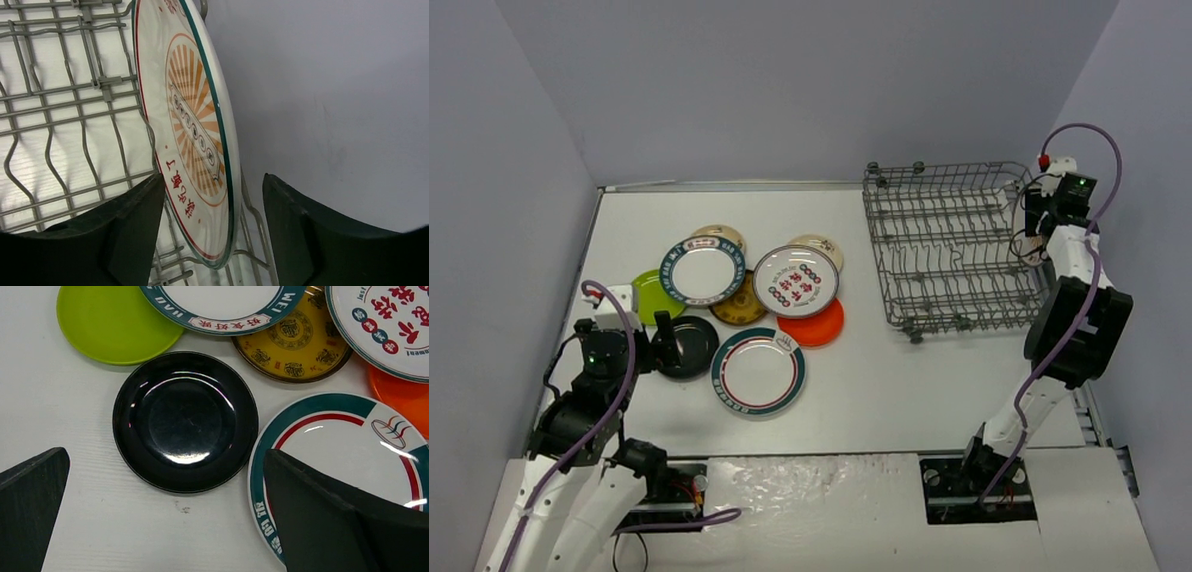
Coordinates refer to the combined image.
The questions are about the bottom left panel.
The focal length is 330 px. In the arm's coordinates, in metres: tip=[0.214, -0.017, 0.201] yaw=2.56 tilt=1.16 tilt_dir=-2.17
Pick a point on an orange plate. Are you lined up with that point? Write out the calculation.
Orange plate: at (419, 403)
Going straight down, the gripper lands at: (165, 485)
Error right in the image ≈ 0.280 m
Error up in the image ≈ 0.089 m
Image right, in the arm's axes = (cos(yaw), sin(yaw)) = (cos(2.56), sin(2.56)) = (-0.836, 0.549)
Image up, in the arm's axes = (-sin(yaw), cos(yaw)) = (-0.549, -0.836)
Move = error right × image right + error up × image up = 0.280 × (-0.836, 0.549) + 0.089 × (-0.549, -0.836) = (-0.283, 0.079) m
Goal = tip + move = (0.214, -0.017) + (-0.283, 0.079) = (-0.069, 0.062) m
Distance to move = √((-0.283)² + 0.079²) = 0.294 m
Lined up (within 0.02 m)? 0.294 ≥ 0.02, so no
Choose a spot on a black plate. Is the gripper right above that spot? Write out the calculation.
Black plate: at (186, 420)
Going straight down, the gripper lands at: (165, 485)
Error right in the image ≈ 0.021 m
Error up in the image ≈ 0.068 m
Image right, in the arm's axes = (cos(yaw), sin(yaw)) = (cos(2.56), sin(2.56)) = (-0.836, 0.549)
Image up, in the arm's axes = (-sin(yaw), cos(yaw)) = (-0.549, -0.836)
Move = error right × image right + error up × image up = 0.021 × (-0.836, 0.549) + 0.068 × (-0.549, -0.836) = (-0.055, -0.045) m
Goal = tip + move = (0.214, -0.017) + (-0.055, -0.045) = (0.159, -0.062) m
Distance to move = √((-0.055)² + (-0.045)²) = 0.071 m
Lined up (within 0.02 m)? 0.071 ≥ 0.02, so no
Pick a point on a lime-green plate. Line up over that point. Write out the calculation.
Lime-green plate: at (109, 305)
Going straight down, the gripper lands at: (165, 485)
Error right in the image ≈ -0.067 m
Error up in the image ≈ 0.206 m
Image right, in the arm's axes = (cos(yaw), sin(yaw)) = (cos(2.56), sin(2.56)) = (-0.836, 0.549)
Image up, in the arm's axes = (-sin(yaw), cos(yaw)) = (-0.549, -0.836)
Move = error right × image right + error up × image up = -0.067 × (-0.836, 0.549) + 0.206 × (-0.549, -0.836) = (-0.057, -0.209) m
Goal = tip + move = (0.214, -0.017) + (-0.057, -0.209) = (0.157, -0.226) m
Distance to move = √((-0.057)² + (-0.209)²) = 0.217 m
Lined up before moving (within 0.02 m)? 0.217 ≥ 0.02, so no
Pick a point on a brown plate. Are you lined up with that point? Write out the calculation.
Brown plate: at (296, 339)
Going straight down, the gripper lands at: (165, 485)
Error right in the image ≈ 0.149 m
Error up in the image ≈ 0.166 m
Image right, in the arm's axes = (cos(yaw), sin(yaw)) = (cos(2.56), sin(2.56)) = (-0.836, 0.549)
Image up, in the arm's axes = (-sin(yaw), cos(yaw)) = (-0.549, -0.836)
Move = error right × image right + error up × image up = 0.149 × (-0.836, 0.549) + 0.166 × (-0.549, -0.836) = (-0.216, -0.057) m
Goal = tip + move = (0.214, -0.017) + (-0.216, -0.057) = (-0.002, -0.074) m
Distance to move = √((-0.216)² + (-0.057)²) = 0.223 m
Lined up (within 0.02 m)? 0.223 ≥ 0.02, so no
